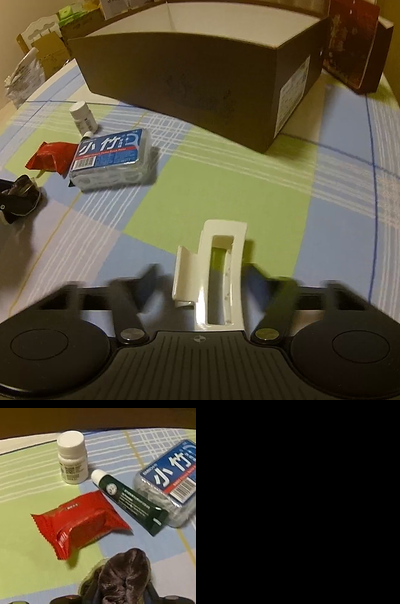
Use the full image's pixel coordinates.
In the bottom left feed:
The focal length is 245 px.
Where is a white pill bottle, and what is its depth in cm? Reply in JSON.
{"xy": [73, 457], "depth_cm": 20.5}
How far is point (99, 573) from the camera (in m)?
0.151
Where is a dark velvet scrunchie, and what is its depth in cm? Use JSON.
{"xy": [125, 577], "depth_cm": 14.5}
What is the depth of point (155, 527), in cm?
20.4
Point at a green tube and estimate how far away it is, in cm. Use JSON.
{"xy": [132, 502], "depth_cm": 20.9}
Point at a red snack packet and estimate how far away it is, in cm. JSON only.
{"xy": [79, 522], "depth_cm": 17.9}
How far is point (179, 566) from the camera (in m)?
0.194
